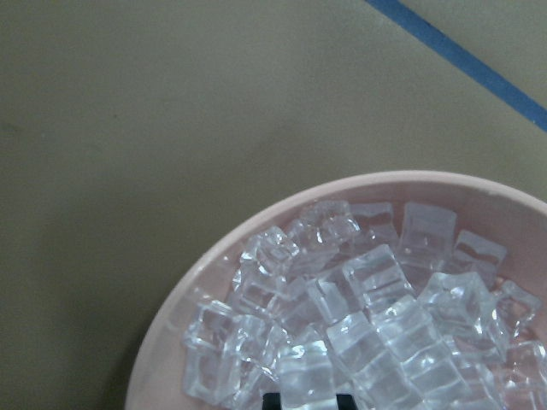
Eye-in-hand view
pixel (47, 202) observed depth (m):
0.23
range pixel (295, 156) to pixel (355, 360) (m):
0.11
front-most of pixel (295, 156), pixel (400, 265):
pixel (400, 265)
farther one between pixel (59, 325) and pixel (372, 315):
pixel (59, 325)
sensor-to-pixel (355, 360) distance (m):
0.17
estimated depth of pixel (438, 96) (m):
0.22
